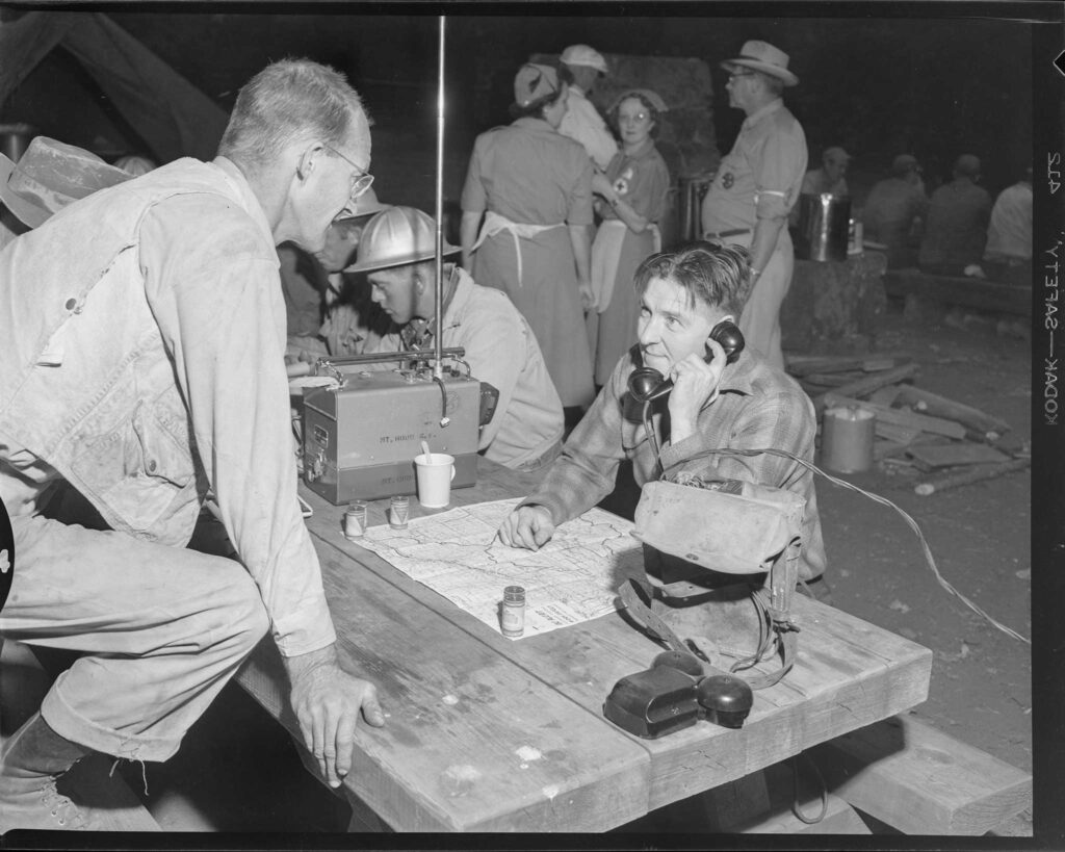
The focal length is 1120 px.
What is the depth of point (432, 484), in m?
3.197
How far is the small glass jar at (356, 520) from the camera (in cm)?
292.8
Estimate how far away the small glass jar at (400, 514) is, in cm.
300.4
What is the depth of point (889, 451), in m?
7.066
